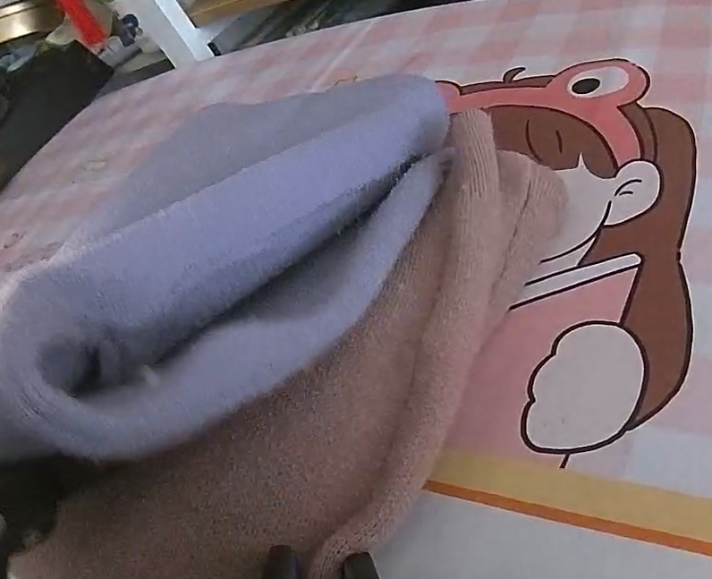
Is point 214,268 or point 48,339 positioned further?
point 214,268

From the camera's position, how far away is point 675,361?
16.7 centimetres

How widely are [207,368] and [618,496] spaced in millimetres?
101

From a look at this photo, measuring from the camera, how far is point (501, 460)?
0.555ft

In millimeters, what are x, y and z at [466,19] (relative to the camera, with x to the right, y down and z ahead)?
(70, -172, 394)

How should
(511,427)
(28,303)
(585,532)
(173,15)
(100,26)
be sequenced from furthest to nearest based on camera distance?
(100,26)
(173,15)
(511,427)
(585,532)
(28,303)

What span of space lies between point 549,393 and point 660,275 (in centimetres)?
5.3

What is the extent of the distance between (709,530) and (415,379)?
0.085 m

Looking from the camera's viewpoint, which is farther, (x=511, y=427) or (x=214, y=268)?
(x=511, y=427)

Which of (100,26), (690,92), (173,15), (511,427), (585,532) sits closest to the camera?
(585,532)

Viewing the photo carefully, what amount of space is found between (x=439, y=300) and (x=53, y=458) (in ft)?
0.362

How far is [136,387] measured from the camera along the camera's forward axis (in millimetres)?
130

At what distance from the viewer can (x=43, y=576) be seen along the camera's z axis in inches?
6.38

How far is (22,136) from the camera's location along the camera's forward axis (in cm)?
66.7

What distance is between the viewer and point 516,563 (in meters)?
0.147

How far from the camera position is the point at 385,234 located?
18.4cm

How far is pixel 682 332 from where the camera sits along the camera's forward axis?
0.172m

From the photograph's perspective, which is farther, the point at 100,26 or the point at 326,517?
the point at 100,26

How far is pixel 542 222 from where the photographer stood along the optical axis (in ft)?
0.712

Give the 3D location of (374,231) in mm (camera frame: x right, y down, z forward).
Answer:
(5, -16, 184)

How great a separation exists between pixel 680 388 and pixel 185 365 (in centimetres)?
12.4

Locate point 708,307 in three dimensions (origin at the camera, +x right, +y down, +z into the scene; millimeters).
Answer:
(102, 1, 174)

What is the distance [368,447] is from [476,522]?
0.111 feet
